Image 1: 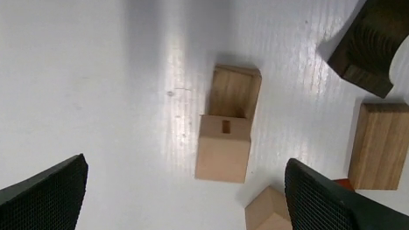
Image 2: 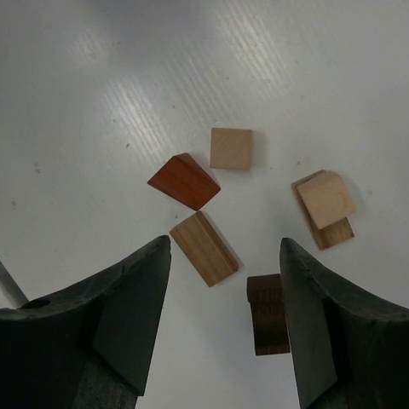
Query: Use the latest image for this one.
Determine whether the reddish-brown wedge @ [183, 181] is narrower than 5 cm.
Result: Yes.
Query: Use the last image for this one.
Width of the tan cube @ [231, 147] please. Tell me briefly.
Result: Probably around 3.1 cm.
